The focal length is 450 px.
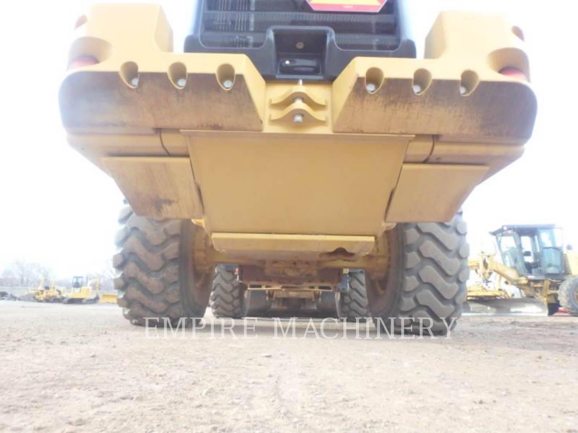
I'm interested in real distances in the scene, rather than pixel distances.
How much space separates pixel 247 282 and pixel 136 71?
7.98 ft

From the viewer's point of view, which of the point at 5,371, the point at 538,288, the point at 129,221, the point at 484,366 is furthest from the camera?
the point at 538,288

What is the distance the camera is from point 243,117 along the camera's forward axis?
5.84 feet

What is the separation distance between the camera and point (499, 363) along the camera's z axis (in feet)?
6.16

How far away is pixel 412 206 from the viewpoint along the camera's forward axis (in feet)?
7.20

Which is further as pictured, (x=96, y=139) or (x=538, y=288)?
(x=538, y=288)

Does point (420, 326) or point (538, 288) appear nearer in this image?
point (420, 326)

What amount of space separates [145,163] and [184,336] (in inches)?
42.9

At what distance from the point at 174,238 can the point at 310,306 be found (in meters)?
4.02

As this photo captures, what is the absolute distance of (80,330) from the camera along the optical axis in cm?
305

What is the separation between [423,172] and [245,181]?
81cm

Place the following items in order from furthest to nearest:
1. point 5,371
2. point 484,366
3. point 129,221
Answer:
point 129,221 → point 484,366 → point 5,371

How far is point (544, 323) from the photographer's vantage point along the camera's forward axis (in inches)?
270

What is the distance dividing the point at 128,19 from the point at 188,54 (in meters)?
0.34

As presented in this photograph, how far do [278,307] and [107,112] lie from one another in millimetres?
5125

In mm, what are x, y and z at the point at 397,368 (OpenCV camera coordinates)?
(410, 571, 1693)

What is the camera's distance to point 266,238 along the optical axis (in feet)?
7.56

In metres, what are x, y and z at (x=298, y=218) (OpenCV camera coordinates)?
(0.05, 0.01, 2.22)

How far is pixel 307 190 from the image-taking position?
81.9 inches

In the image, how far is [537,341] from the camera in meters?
3.12

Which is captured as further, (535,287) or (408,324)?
(535,287)

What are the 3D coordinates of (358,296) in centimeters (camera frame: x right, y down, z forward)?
(92, 107, 601)

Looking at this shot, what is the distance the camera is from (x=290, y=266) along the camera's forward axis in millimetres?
3078
